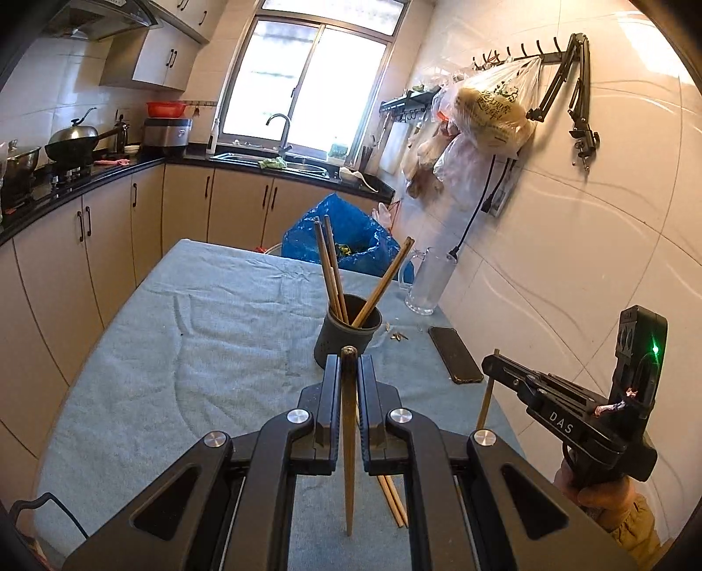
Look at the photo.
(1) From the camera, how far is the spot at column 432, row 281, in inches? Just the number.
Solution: 24.1
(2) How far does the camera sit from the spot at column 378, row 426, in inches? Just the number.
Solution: 3.0
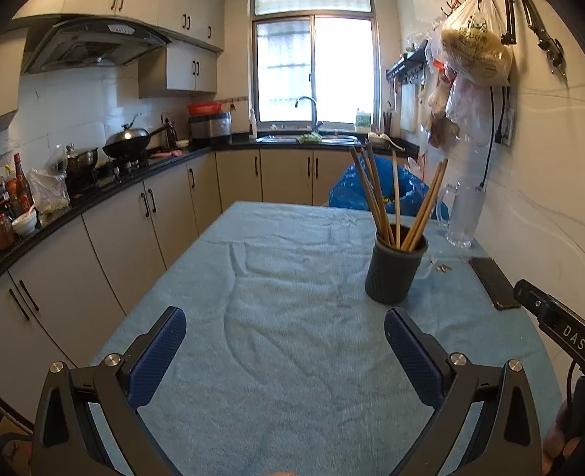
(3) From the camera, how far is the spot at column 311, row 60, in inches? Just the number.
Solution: 64.9
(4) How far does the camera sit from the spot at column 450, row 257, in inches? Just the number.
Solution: 17.1
